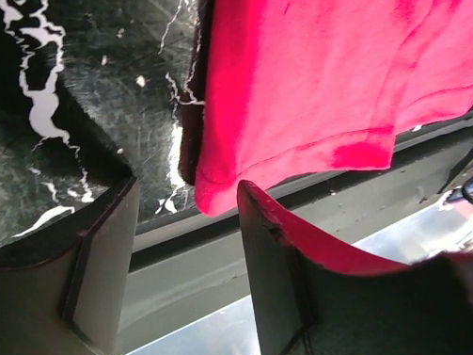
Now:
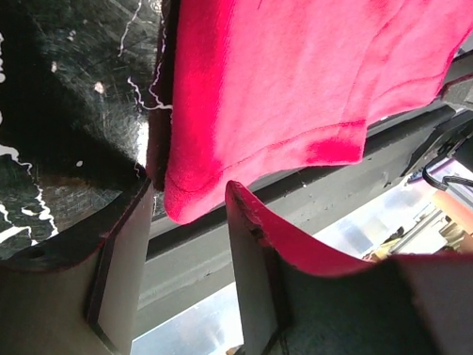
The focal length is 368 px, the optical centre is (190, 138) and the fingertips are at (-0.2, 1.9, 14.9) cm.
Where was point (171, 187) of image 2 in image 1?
[201, 180]
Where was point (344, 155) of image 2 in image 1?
[372, 161]
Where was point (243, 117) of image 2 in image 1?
[270, 116]
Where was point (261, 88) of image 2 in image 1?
[288, 88]
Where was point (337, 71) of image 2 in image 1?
[363, 76]
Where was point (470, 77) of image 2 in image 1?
out of view
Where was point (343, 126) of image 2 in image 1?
[371, 132]
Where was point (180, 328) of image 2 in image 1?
[205, 333]
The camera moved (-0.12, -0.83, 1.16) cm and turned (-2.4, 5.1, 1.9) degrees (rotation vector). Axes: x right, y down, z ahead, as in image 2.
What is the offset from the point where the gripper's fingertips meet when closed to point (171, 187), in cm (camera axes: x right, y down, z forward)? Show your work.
Match in image 1: (201, 180)
Lens distortion: small
Without the rotation = (201, 180) rotated by (2.4, -5.1, -1.9) degrees = (169, 165)
Disparity in y = 165 - 187 = -22 px
Pixels from centre = 165 - 138 = 27 px
Depth = (focal length * move down - pixels from centre * move ahead) / disparity = (368 * (-0.83) - 27 * 1.16) / (-22) = (-305.44 - 31.32) / (-22) = -336.76 / (-22) = 15.3 cm
Right of the camera = (x - centre x) * depth / focal length = (171 - 190) * 15.3 / 368 = -0.8 cm
Down from the camera = (y - centre y) * depth / focal length = (187 - 138) * 15.3 / 368 = 2.0 cm
Offset = (right, down, depth) - fingertips = (-0.8, 2.0, 15.3) - (-0.2, 1.9, 14.9) = (-0.6, 0.1, 0.4) cm
Would closing now pinch that exact spot? yes
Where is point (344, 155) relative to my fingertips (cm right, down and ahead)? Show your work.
Match in image 1: (372, 161)
Lens distortion: small
Without the rotation = (372, 161) rotated by (2.4, -5.1, -1.9) degrees = (333, 140)
Disparity in y = 140 - 155 = -15 px
Pixels from centre = 140 - 138 = 2 px
Depth = (focal length * move down - pixels from centre * move ahead) / disparity = (368 * (-0.83) - 2 * 1.16) / (-15) = (-305.44 - 2.32) / (-15) = -307.76 / (-15) = 20.5 cm
Right of the camera = (x - centre x) * depth / focal length = (344 - 190) * 20.5 / 368 = 8.6 cm
Down from the camera = (y - centre y) * depth / focal length = (155 - 138) * 20.5 / 368 = 0.9 cm
Offset = (right, down, depth) - fingertips = (8.6, 0.9, 20.5) - (-0.2, 1.9, 14.9) = (8.8, -1.0, 5.6) cm
Would closing now pinch that exact spot? no
